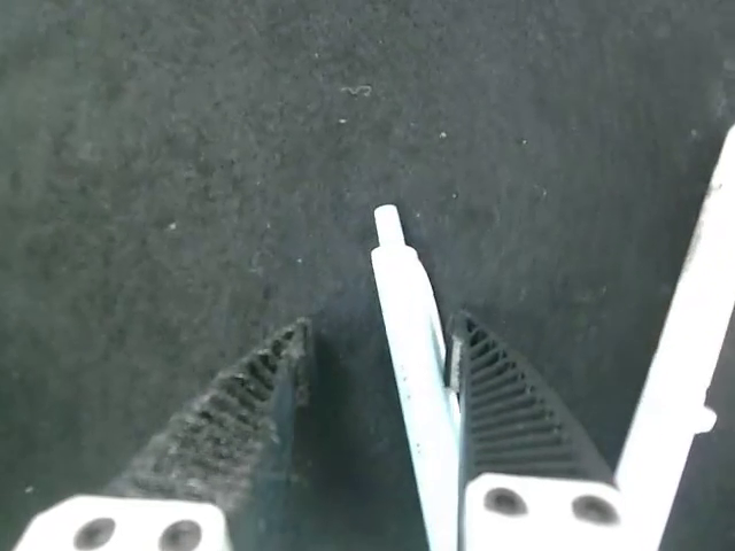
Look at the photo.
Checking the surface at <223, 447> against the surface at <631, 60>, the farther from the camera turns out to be the surface at <631, 60>.
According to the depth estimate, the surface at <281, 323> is 5.0 inches from the camera.
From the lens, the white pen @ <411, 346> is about 5.0 inches away.
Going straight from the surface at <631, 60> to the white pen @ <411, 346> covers 3.8 inches.
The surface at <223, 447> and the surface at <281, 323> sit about 1.7 inches from each other.
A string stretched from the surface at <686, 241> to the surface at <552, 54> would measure 2.4 inches.
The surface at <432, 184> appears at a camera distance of 5.3 inches.
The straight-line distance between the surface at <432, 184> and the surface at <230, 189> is 2.0 inches.
